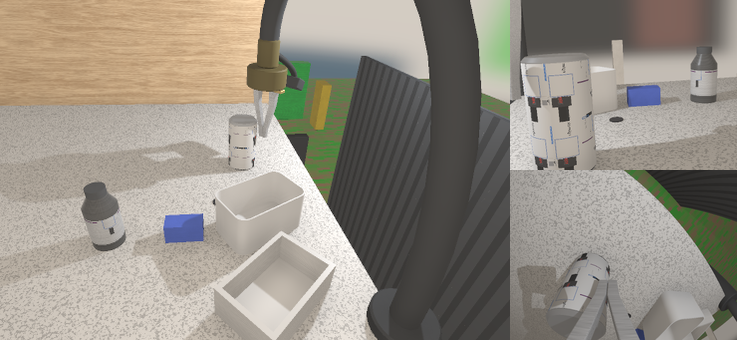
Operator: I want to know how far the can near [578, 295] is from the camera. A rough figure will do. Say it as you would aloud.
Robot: One hundred six millimetres
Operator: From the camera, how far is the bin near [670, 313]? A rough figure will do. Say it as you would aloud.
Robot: One hundred ninety-six millimetres
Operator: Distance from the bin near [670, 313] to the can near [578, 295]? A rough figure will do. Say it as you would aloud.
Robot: One hundred seventy-four millimetres
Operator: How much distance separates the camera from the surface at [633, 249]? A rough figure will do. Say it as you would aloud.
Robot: One hundred ninety-seven millimetres
